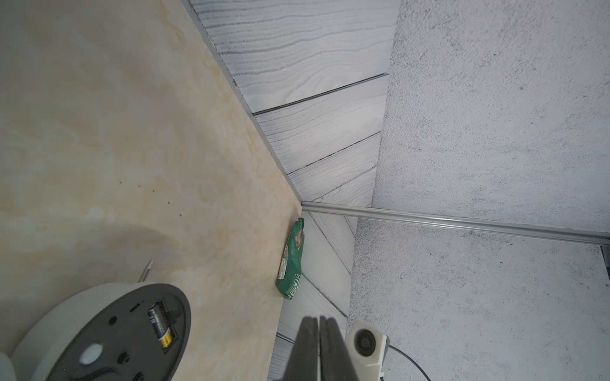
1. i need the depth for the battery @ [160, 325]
0.209 m
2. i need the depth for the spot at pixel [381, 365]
0.186 m
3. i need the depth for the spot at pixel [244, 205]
0.436 m
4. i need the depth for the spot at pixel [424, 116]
0.466 m
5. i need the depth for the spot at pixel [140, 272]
0.236 m
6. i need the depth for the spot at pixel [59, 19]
0.157 m
